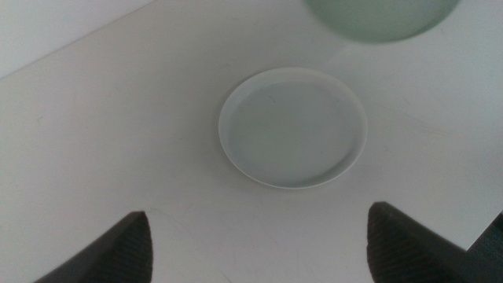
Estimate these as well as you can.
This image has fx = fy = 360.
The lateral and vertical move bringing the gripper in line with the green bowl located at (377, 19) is 0.13 meters right and 0.06 meters up.
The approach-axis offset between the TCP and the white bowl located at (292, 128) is 0.34 meters.
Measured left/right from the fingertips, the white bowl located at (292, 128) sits 0.05 meters right.
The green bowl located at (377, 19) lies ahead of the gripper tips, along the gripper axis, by 0.30 meters.
